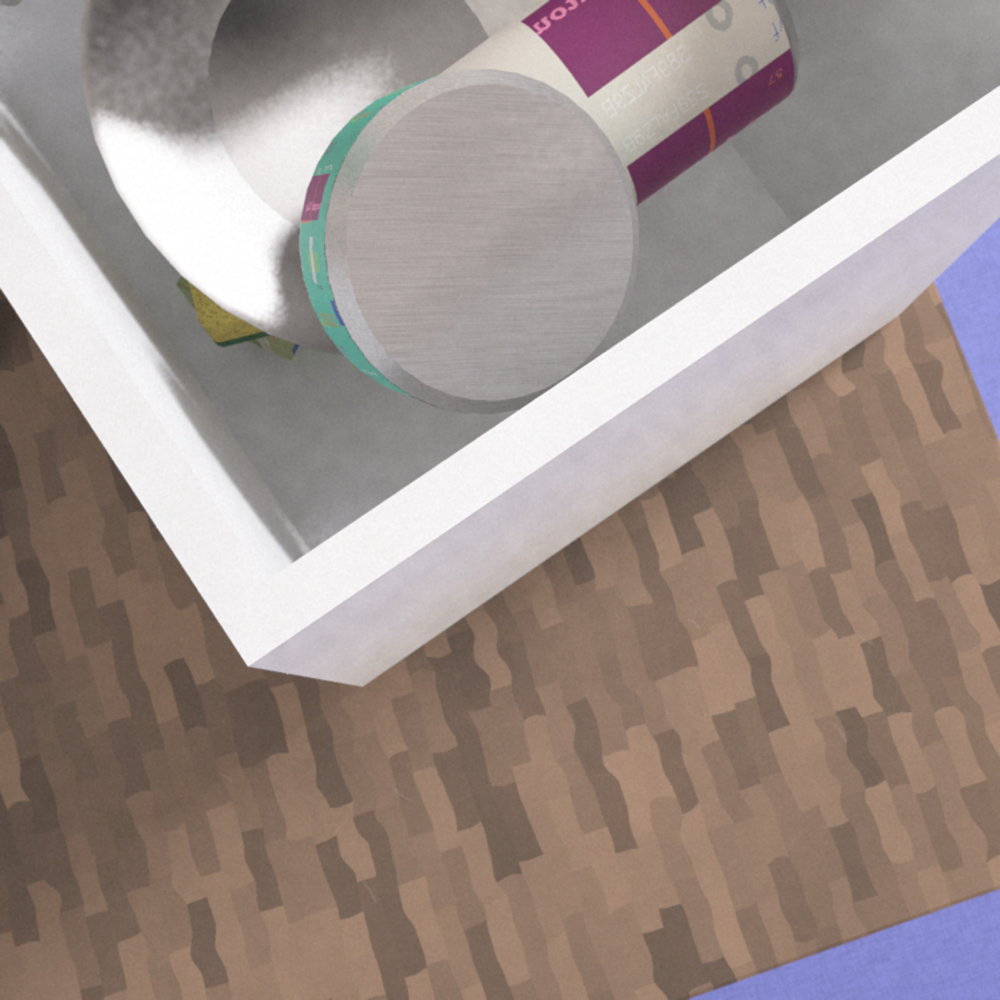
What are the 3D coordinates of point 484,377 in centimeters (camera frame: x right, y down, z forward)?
(-0.4, -3.1, 30.6)

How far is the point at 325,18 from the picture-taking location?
1.287ft

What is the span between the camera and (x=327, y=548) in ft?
0.82

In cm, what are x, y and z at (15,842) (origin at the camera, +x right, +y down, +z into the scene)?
(-18.1, 12.8, 45.2)

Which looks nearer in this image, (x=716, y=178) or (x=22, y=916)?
(x=22, y=916)

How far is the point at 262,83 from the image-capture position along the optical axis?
38.6cm

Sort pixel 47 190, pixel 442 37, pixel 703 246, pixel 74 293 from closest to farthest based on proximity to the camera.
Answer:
pixel 74 293, pixel 47 190, pixel 442 37, pixel 703 246

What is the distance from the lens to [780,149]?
46.4 centimetres

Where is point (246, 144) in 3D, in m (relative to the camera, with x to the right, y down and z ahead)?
(-0.081, -0.113, 0.384)

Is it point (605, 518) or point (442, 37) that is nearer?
point (442, 37)

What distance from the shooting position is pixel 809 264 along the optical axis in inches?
10.28

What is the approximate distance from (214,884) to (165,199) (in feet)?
0.82

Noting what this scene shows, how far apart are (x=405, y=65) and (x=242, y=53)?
0.05 m

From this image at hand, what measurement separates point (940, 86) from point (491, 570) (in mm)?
197

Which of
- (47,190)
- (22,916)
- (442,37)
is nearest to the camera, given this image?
(47,190)

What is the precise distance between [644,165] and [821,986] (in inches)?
43.10

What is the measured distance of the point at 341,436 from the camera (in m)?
0.48

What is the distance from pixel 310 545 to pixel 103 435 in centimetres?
21.7

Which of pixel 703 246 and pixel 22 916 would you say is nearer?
pixel 22 916

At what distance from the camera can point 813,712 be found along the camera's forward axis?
46.2cm

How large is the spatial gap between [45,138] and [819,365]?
0.33m

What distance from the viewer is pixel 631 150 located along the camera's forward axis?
1.129ft

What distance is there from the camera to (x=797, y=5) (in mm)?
396
